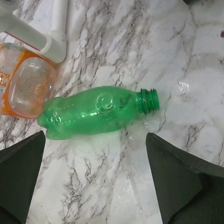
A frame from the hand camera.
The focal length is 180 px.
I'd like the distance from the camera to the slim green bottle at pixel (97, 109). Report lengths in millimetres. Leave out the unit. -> 216
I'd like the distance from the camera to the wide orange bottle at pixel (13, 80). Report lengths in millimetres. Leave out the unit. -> 259
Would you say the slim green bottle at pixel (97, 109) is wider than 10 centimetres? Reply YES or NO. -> NO
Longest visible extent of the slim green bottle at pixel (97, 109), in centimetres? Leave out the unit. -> 16.0
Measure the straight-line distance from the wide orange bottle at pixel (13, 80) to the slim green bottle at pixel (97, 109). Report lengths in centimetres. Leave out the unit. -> 13.6
